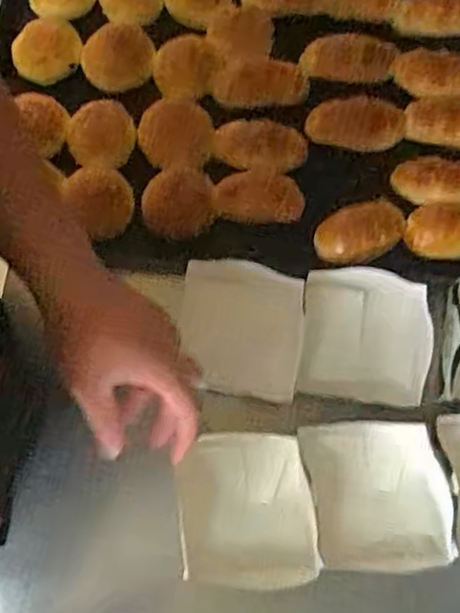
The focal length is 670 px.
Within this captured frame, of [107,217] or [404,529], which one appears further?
[107,217]

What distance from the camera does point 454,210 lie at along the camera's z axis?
2.335 feet

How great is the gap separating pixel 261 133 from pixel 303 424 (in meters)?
0.31

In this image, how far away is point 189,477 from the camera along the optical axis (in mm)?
669

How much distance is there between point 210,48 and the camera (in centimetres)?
75.1

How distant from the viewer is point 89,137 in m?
0.72

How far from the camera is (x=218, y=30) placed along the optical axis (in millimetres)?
757

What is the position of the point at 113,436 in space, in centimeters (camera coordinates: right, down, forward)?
(-8.5, 9.3, 49.0)

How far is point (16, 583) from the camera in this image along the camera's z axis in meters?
0.68

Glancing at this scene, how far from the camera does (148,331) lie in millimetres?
473

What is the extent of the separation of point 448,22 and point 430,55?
5.5 centimetres

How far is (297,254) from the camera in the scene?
71.1cm

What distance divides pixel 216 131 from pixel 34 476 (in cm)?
41.6

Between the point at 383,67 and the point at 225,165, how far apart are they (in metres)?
0.21

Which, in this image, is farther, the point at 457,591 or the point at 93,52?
the point at 93,52

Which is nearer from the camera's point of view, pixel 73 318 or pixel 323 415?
pixel 73 318

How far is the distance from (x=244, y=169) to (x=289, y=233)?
0.09 meters

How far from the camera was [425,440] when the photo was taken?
65.5 cm

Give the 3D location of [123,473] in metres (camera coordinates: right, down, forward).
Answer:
(-0.110, 0.168, 0.692)

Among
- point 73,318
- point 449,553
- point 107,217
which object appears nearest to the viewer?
point 73,318

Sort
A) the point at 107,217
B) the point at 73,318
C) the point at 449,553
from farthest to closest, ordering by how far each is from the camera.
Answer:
the point at 107,217
the point at 449,553
the point at 73,318

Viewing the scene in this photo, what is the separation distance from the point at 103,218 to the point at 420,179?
343 mm

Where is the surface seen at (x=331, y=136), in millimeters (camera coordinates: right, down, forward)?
(114, -194, 758)
